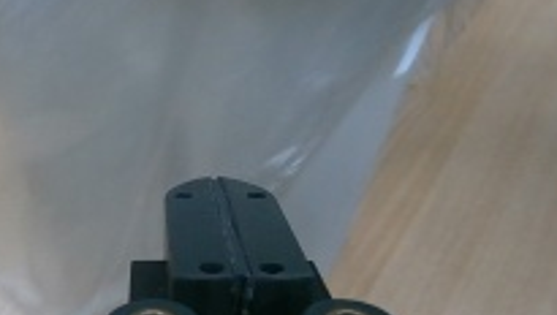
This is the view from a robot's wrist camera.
So how far away from us is the spot at pixel <487, 12> in this picture?
(A) 238 mm (B) 137 mm (C) 414 mm
-> (C) 414 mm
What is the true 3D distance from the spot at pixel <455, 240> to the spot at pixel <373, 177>?
(A) 46 mm (B) 29 mm (C) 116 mm (D) 73 mm
-> (A) 46 mm
Along the viewing direction, how far away is the spot at pixel <436, 289>?
(A) 58 mm (B) 500 mm (C) 244 mm (D) 119 mm
-> (C) 244 mm
Distance of the spot at pixel <6, 237> from the lens?
(A) 45 mm (B) 78 mm (C) 134 mm (D) 231 mm
-> (D) 231 mm
Of the two, the spot at pixel <267, 234> and the spot at pixel <373, 177>, which one is farther back?
(A) the spot at pixel <267, 234> (B) the spot at pixel <373, 177>
-> (B) the spot at pixel <373, 177>
How far do you reckon the spot at pixel <436, 289> is from the spot at pixel <487, 12>?
(A) 232 mm (B) 1030 mm (C) 489 mm
-> (A) 232 mm
